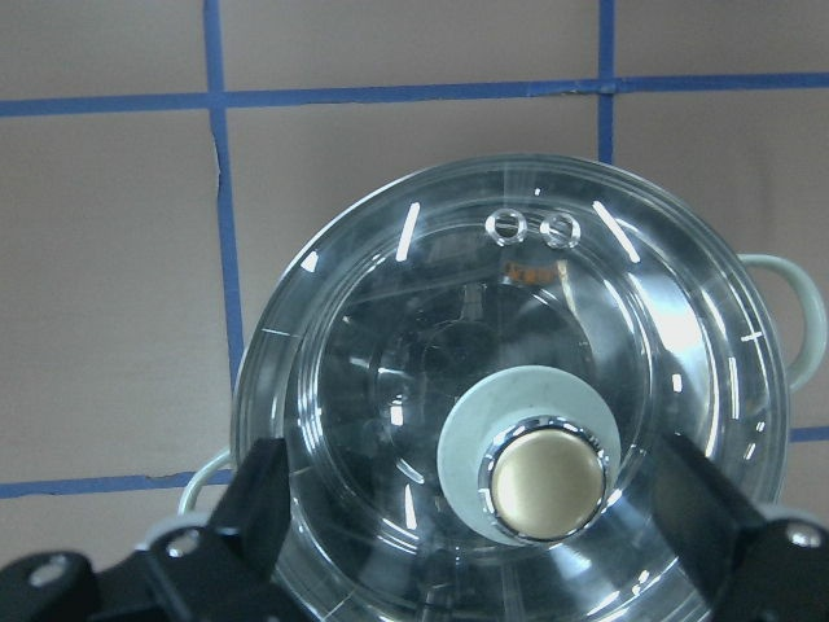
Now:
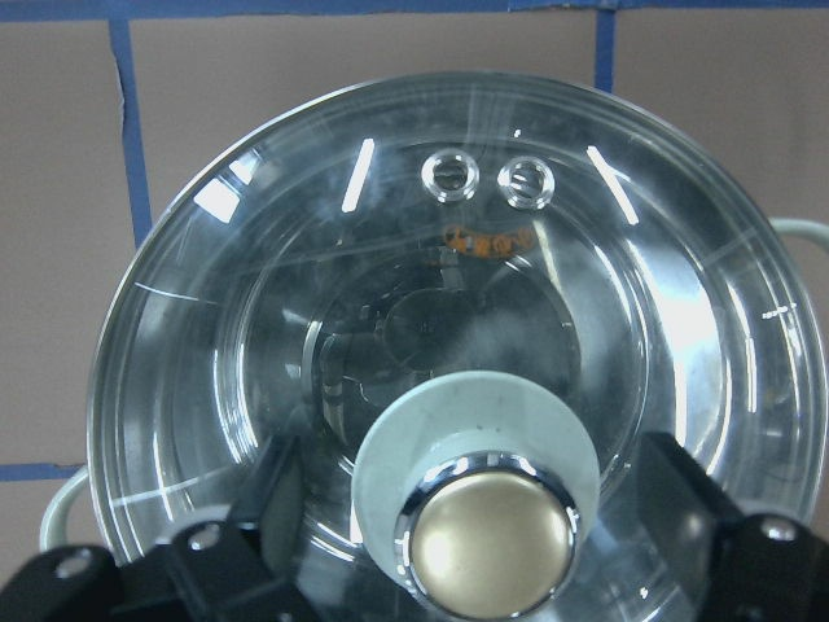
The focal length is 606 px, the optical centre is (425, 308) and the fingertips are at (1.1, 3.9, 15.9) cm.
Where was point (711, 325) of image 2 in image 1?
[700, 344]
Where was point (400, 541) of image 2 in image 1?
[482, 488]
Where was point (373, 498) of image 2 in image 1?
[455, 461]
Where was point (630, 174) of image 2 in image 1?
[632, 223]
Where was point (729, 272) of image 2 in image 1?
[713, 301]
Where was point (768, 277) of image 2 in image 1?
[744, 307]
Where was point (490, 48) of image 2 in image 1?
[514, 125]
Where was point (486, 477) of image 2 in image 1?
[540, 433]
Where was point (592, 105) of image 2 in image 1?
[604, 175]
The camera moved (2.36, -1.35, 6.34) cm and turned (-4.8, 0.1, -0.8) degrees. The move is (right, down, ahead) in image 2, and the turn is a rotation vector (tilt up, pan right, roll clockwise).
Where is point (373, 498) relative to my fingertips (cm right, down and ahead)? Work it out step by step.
Same point in image 1: (455, 461)
Lens distortion: small
Corrected for the turn = (455, 461) rotated by (4.8, -0.1, 0.8) degrees = (452, 408)
Shift in y = 408 − 498 = -90 px
Pixels from centre = 408 − 308 = 100 px
Depth = (focal length × move down − pixels from centre × move ahead) / shift = (606 × (-1.35) − 100 × 6.34) / (-90) = (-818.1 − 634) / (-90) = -1452.1 / (-90) = 16.1 cm
Right of the camera = (x − centre x) × depth / focal length = (373 − 425) × 16.1 / 606 = -1.4 cm
Down from the camera = (y − centre y) × depth / focal length = (498 − 308) × 16.1 / 606 = 5.0 cm
Offset = (right, down, depth) − fingertips = (-1.4, 5.0, 16.1) − (1.1, 3.9, 15.9) = (-2.5, 1.1, 0.2) cm
Would closing now pinch that exact spot? maybe
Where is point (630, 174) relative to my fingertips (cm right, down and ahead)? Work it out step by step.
Same point in image 1: (632, 223)
Lens distortion: small
Corrected for the turn = (632, 223) rotated by (4.8, -0.1, 0.8) degrees = (636, 174)
Shift in x = 636 − 630 = 6 px, too small to triangulate
Depth by eye ≈ 18.7 cm
Right of the camera = (x − centre x) × depth / focal length = (630 − 425) × 18.7 / 606 = 6.3 cm
Down from the camera = (y − centre y) × depth / focal length = (174 − 308) × 18.7 / 606 = -4.1 cm
Offset = (right, down, depth) − fingertips = (6.3, -4.1, 18.7) − (1.1, 3.9, 15.9) = (5.2, -8.0, 2.8) cm
Would closing now pinch that exact spot? no
